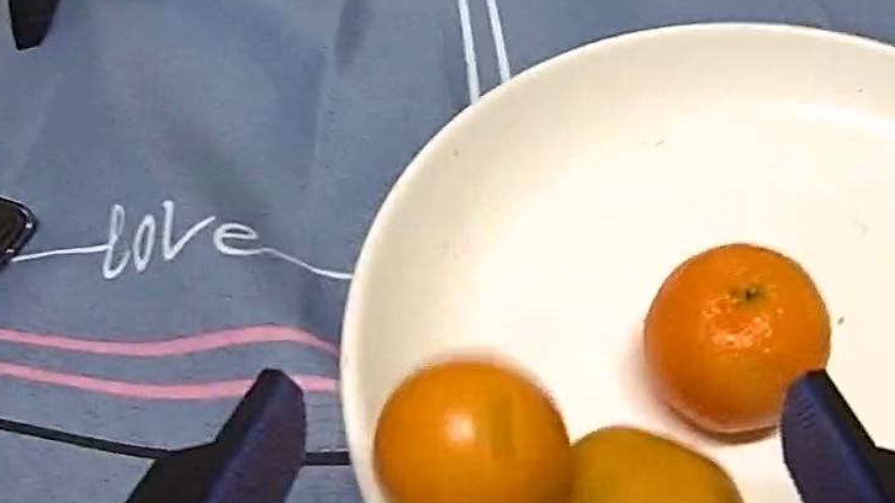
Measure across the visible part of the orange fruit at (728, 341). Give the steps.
Physical span ~ 4.4 cm
Edge pixels: (672, 408), (796, 262)
Apparent span = sqrt((796 - 672)**2 + (408 - 262)**2) = 192 px
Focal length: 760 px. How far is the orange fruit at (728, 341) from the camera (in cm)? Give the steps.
Distance from the camera = focal length * physical span / apparent span = 760 * 4.4 / 192 = 17.4 cm
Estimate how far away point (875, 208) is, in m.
0.24
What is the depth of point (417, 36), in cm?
32.1
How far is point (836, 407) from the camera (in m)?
0.10
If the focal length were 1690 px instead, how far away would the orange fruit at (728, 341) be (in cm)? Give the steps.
Distance from the camera = focal length * physical span / apparent span = 1690 * 4.4 / 192 = 38.7 cm
